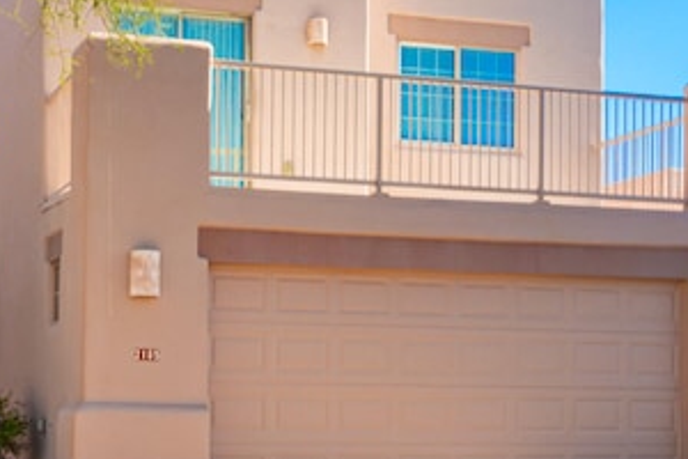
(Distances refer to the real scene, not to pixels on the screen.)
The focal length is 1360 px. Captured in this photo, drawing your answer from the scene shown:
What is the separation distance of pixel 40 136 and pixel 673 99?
674 centimetres

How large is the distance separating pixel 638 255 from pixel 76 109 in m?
6.01

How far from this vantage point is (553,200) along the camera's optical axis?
49.3 ft

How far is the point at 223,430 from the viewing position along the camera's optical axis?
12.8m

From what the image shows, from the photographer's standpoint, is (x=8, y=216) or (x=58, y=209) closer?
(x=58, y=209)

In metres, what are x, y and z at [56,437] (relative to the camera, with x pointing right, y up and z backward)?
(-2.67, -1.93, -12.42)

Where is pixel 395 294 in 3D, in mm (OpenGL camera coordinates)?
(505, -650, -13602)

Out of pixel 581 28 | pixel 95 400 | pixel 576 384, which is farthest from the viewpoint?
pixel 581 28

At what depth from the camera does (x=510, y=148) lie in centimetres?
1748

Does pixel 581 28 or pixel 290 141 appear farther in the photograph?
pixel 581 28

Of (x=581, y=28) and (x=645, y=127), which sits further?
(x=581, y=28)

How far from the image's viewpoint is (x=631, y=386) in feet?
47.3

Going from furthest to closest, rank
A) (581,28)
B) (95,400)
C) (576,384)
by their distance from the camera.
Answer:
1. (581,28)
2. (576,384)
3. (95,400)

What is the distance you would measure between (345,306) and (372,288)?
352mm

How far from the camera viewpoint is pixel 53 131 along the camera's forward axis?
1389 cm

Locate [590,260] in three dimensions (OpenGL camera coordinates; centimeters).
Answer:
(250, -32, -1425)

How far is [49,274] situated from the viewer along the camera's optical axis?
44.8 feet

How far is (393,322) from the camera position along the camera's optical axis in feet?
44.5

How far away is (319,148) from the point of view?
49.5 feet

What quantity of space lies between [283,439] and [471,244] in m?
2.74

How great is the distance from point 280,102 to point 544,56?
4.77m

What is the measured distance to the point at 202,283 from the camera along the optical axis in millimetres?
12466

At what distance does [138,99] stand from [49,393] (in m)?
3.10
